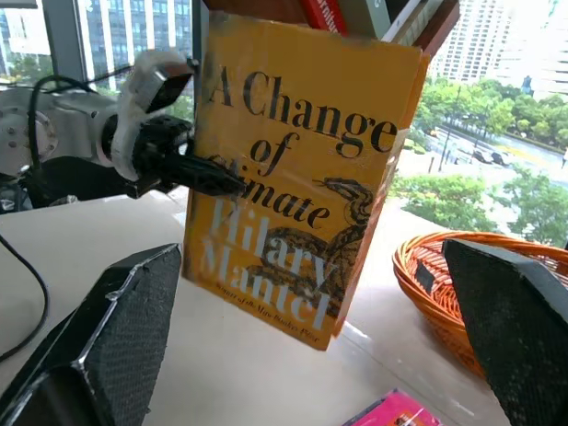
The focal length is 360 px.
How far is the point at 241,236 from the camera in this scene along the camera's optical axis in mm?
290

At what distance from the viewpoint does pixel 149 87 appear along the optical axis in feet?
0.91

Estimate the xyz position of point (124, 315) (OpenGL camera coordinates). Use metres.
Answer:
(-0.030, -0.019, -0.068)

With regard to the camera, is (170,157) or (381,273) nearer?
(170,157)

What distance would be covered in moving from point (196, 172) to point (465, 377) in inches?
12.31

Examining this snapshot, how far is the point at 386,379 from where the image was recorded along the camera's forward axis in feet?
1.12

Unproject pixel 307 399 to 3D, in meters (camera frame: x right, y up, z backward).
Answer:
(0.020, -0.163, -0.316)

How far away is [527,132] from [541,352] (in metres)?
0.93

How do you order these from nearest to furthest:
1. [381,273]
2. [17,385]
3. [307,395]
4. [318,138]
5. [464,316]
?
[17,385] < [464,316] < [318,138] < [307,395] < [381,273]

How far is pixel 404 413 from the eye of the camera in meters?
0.29

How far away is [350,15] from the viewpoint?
0.937 ft

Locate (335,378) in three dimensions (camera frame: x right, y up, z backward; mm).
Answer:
(48, -155, -339)

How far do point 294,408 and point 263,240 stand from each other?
0.489ft

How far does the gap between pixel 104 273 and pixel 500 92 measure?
97.3 cm

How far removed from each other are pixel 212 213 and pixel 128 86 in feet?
0.39

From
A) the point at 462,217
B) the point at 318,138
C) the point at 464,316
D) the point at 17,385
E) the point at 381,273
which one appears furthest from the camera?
the point at 462,217

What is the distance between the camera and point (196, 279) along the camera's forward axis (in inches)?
12.74

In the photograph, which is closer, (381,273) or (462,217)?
(381,273)

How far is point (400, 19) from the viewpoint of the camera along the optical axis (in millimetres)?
333

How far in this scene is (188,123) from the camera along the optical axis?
30.3 cm

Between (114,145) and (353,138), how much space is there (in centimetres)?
19.0

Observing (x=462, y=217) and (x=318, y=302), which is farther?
(x=462, y=217)

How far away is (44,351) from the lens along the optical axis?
0.191 feet
